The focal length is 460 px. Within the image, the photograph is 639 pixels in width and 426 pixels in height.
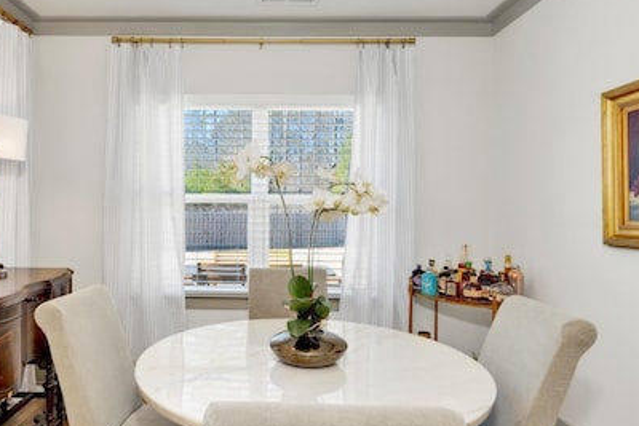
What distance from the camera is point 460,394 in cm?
145

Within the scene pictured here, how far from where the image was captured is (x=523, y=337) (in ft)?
5.46

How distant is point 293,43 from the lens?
10.9 ft

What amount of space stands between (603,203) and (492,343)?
107cm

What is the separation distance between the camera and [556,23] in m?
2.83

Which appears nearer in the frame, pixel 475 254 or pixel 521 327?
pixel 521 327

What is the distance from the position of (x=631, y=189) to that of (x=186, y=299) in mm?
2675

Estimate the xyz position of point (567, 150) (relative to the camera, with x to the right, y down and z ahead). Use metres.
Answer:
(1.35, -0.34, 2.74)

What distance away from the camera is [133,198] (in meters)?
3.09

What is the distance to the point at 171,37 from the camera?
10.4 ft

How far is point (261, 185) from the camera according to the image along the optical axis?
11.3ft

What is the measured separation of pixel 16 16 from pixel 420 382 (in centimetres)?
335

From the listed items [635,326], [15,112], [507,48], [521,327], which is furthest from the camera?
[507,48]

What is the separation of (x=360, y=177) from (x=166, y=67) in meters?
2.16

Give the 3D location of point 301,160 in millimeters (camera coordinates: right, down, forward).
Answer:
(-157, -393, 3419)

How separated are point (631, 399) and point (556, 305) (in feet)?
2.11

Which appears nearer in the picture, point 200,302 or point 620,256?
point 620,256

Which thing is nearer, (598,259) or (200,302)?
(598,259)

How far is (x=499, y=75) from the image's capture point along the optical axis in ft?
11.3

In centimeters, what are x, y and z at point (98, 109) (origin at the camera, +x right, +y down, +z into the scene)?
(-165, -77, 319)

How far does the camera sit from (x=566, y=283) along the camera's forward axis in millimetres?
2744

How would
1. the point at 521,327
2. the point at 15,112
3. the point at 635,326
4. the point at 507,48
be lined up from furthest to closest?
the point at 507,48, the point at 15,112, the point at 635,326, the point at 521,327

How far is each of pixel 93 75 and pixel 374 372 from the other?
2.87m
